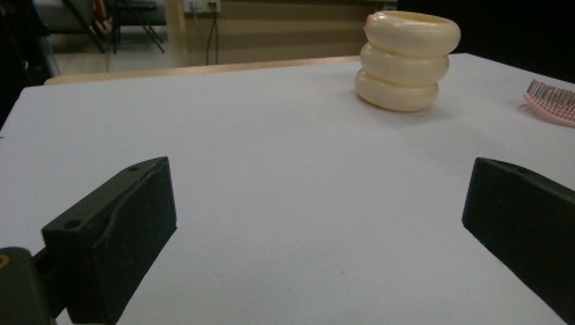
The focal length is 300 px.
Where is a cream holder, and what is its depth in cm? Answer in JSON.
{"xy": [412, 38], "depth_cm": 30.2}
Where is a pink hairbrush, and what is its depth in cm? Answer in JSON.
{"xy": [549, 99], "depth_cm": 38.1}
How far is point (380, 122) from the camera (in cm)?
32.8
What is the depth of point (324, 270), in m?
0.164
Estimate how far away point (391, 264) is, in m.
0.170
